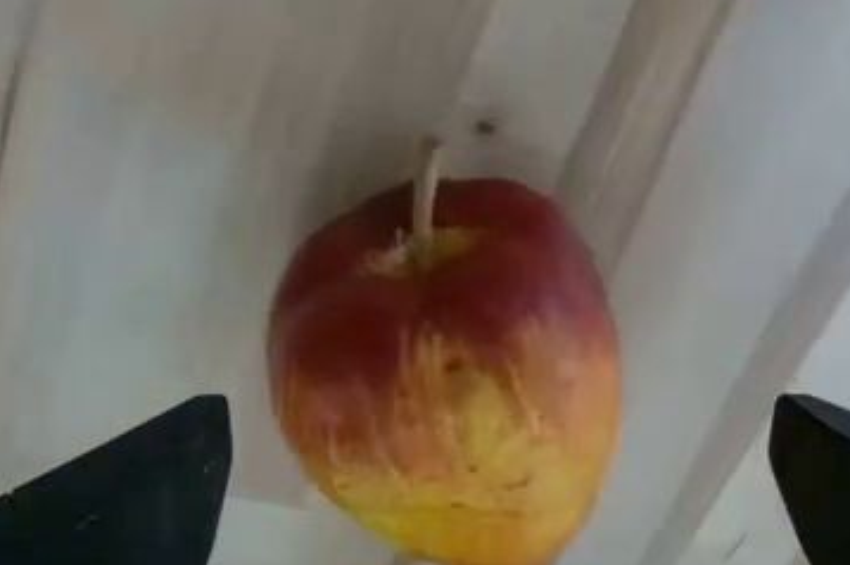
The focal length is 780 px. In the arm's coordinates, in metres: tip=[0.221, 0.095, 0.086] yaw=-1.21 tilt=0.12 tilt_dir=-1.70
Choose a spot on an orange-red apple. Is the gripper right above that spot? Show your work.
Orange-red apple: at (447, 369)
Where the gripper would land: (484, 339)
Offset right in the picture ≈ -0.007 m
Offset up in the picture ≈ -0.004 m
Picture right, in the arm's axes = (cos(yaw), sin(yaw)) = (cos(-1.21), sin(-1.21)) = (0.353, -0.936)
Picture up, in the arm's axes = (-sin(yaw), cos(yaw)) = (0.936, 0.353)
Move = offset right · picture right + offset up · picture up = -0.007 · (0.353, -0.936) + (-0.004) · (0.936, 0.353) = (-0.006, 0.005) m
Target = tip + move = (0.221, 0.095) + (-0.006, 0.005) = (0.215, 0.100) m
Length of the move = √((-0.006)² + 0.005²) = 0.008 m
Lined up (within 0.02 m)? 0.008 < 0.02, so yes
